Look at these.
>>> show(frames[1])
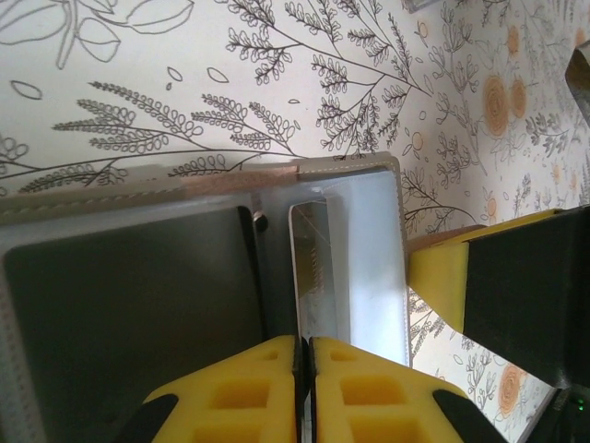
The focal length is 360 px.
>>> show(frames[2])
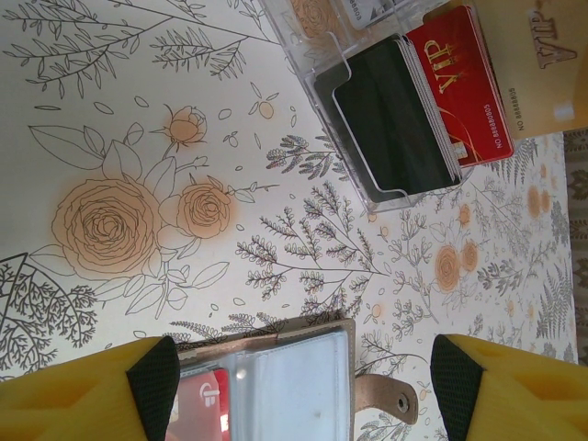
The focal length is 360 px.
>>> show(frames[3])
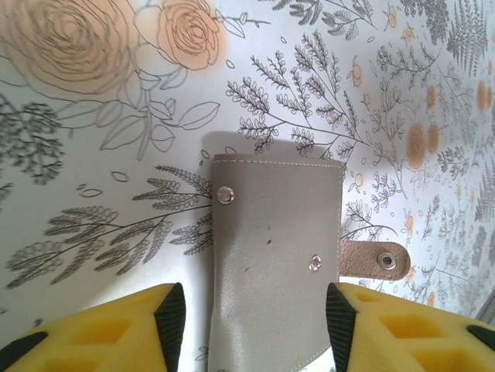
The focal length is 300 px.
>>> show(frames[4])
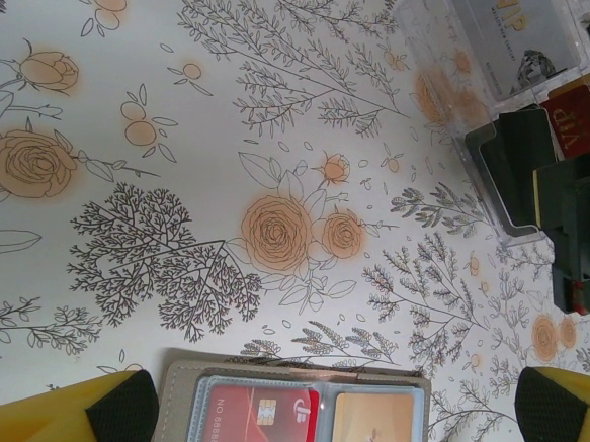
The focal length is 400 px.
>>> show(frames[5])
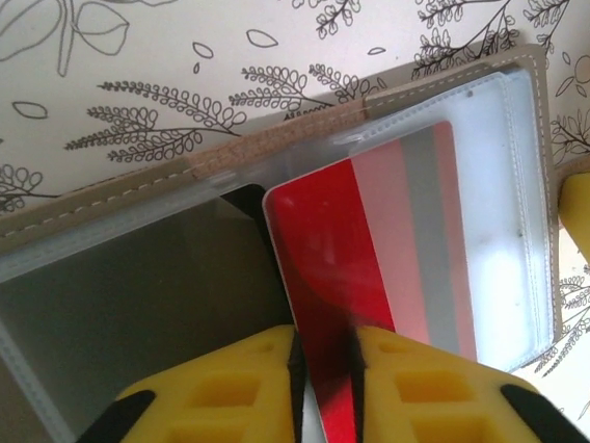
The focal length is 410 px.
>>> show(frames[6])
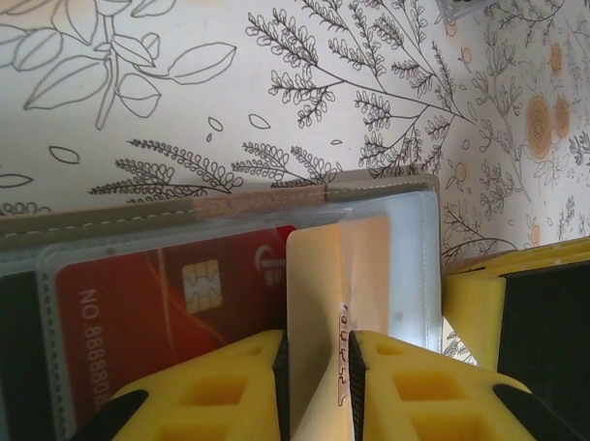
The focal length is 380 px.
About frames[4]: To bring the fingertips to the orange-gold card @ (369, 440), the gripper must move 2.0 centimetres to the right, 11.2 centimetres down and 7.2 centimetres forward.
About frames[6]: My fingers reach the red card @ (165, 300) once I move 3.3 centimetres to the left, 2.0 centimetres up and 0.7 centimetres back.
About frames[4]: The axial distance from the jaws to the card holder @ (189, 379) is 5.4 centimetres.
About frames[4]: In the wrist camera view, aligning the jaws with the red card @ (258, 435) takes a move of 3.2 centimetres to the left and 8.0 centimetres down.
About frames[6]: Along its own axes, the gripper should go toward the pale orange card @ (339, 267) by 0.5 centimetres to the right and 1.1 centimetres up.
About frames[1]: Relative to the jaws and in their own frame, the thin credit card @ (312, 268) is 0.3 centimetres to the right, 0.2 centimetres up and 3.7 centimetres forward.
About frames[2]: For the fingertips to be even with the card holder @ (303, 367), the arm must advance 6.7 centimetres.
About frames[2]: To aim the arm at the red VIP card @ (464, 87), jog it 9.0 centimetres to the right and 5.2 centimetres up.
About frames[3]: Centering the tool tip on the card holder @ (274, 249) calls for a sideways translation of 0.9 centimetres to the right.
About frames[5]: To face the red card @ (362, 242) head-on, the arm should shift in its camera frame up.
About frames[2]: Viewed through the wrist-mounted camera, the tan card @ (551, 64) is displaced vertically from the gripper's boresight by 6.4 centimetres up.
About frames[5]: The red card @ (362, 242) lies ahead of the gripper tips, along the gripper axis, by 0.7 centimetres.
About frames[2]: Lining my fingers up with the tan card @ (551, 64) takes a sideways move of 13.3 centimetres to the right.
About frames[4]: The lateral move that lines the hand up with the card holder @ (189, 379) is 6.0 centimetres to the left.
